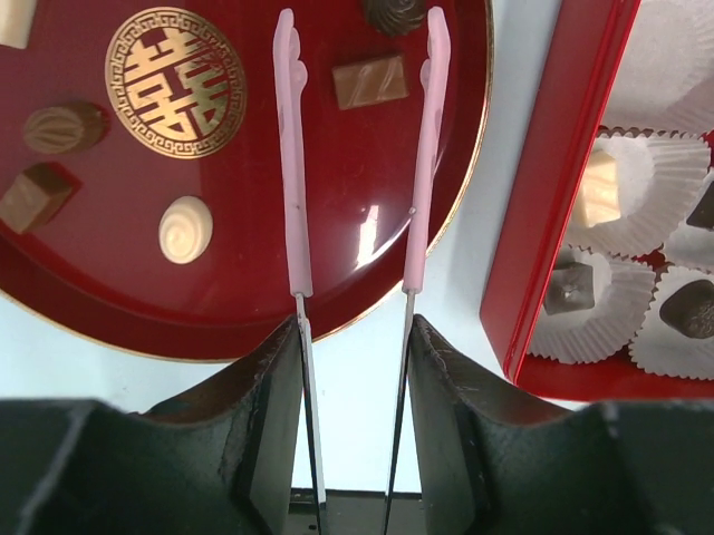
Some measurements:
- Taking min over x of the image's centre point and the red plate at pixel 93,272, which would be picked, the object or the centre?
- The object
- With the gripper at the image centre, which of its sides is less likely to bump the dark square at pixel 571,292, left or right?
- Left
